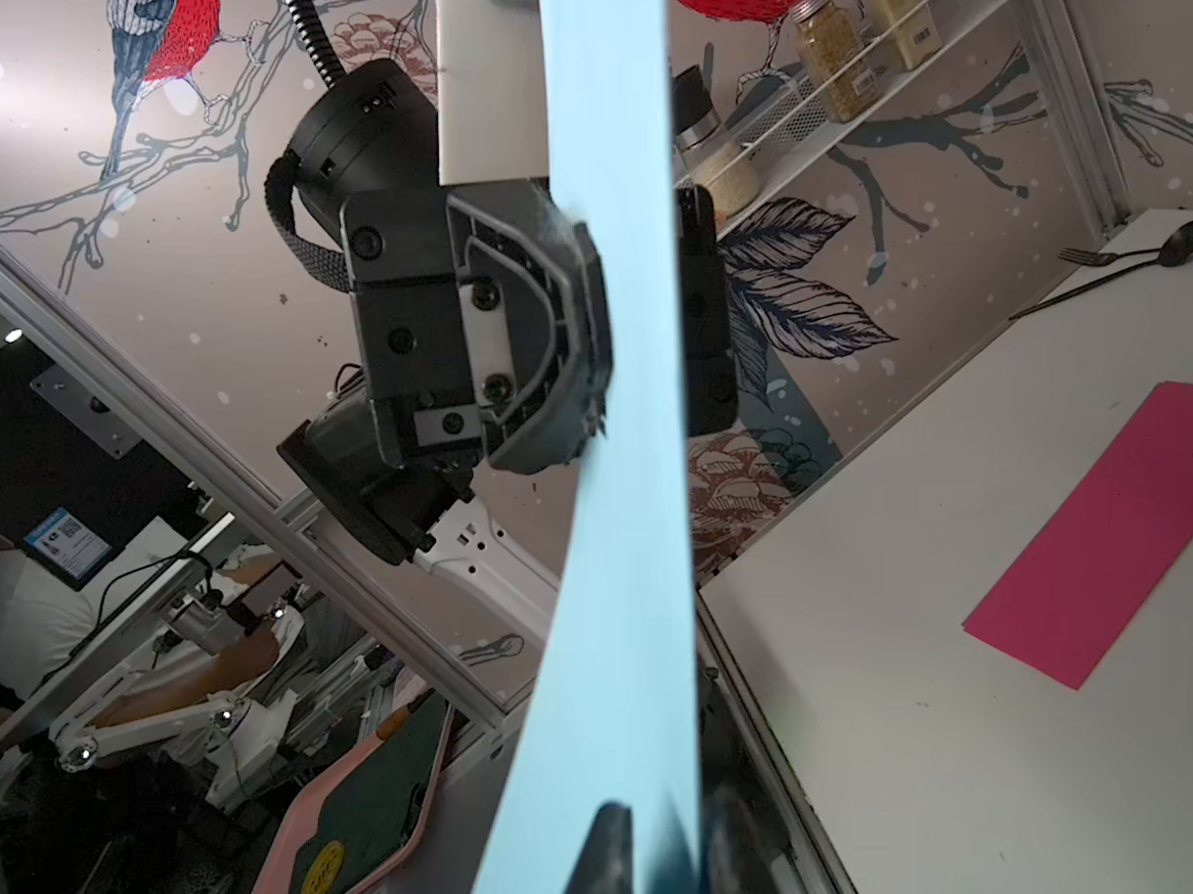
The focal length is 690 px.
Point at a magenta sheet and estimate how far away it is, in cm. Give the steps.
Position in the image: (1055, 613)
Opposite edges: (1084, 477), (1181, 551)
Size in pixels = sqrt((1181 - 1084)**2 + (551 - 477)**2) = 122 px
Real size ~ 9.7 cm
Distance = focal length * real size / size in pixels = 690 * 9.7 / 122 = 54.9 cm
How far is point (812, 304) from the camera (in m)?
0.865
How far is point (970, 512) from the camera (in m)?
0.674
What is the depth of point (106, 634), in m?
0.811
